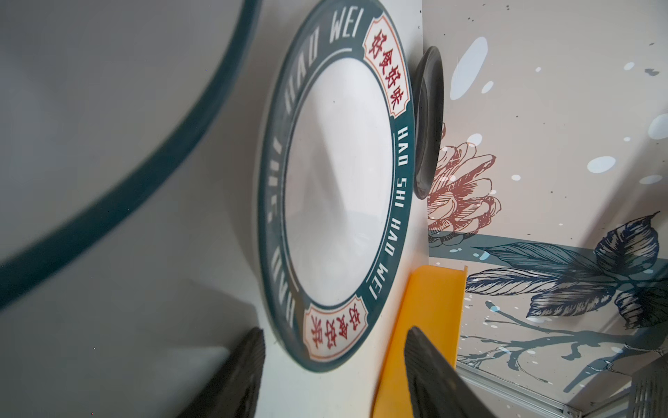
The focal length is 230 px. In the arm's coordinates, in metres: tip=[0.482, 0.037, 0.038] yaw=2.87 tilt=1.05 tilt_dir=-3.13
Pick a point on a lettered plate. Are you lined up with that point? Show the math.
Lettered plate: at (335, 160)
Going straight down, the gripper lands at: (305, 327)
Gap right in the picture ≈ 0.045 m
Gap up in the picture ≈ 0.065 m
Picture right, in the arm's axes = (cos(yaw), sin(yaw)) = (cos(2.87), sin(2.87)) = (-0.963, 0.268)
Picture up, in the arm's axes = (-sin(yaw), cos(yaw)) = (-0.268, -0.963)
Move = gap right × picture right + gap up × picture up = 0.045 × (-0.963, 0.268) + 0.065 × (-0.268, -0.963) = (-0.061, -0.051) m
Goal = tip + move = (0.482, 0.037) + (-0.061, -0.051) = (0.421, -0.014) m
Length of the move = √((-0.061)² + (-0.051)²) = 0.080 m
Lined up (within 0.02 m)? 0.080 ≥ 0.02, so no
